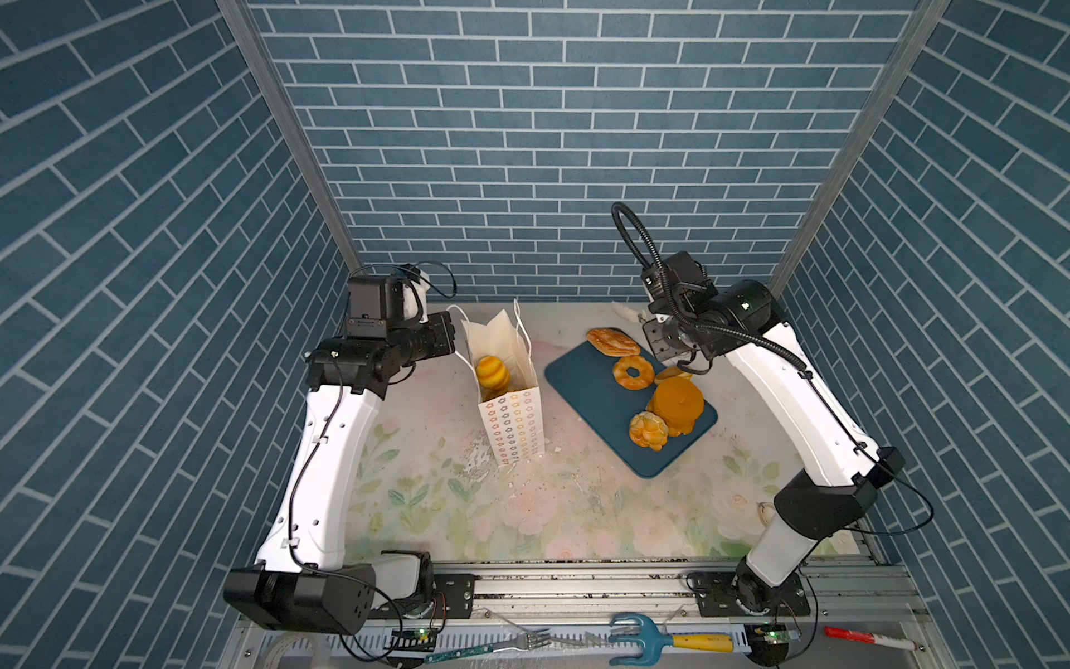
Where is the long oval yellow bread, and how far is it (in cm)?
(493, 377), 89.7 cm
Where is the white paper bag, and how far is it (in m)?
(508, 395), 0.729 m
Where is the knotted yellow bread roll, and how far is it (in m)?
(648, 429), 0.893 m
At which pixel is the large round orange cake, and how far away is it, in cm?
(679, 401), 92.3 cm
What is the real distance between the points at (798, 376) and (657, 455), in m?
0.523
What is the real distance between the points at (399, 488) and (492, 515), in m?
0.215
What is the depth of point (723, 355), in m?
0.484
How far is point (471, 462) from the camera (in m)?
0.925
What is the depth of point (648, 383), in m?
1.038
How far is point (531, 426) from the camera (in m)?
0.813
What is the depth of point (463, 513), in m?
0.855
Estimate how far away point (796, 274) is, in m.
1.157
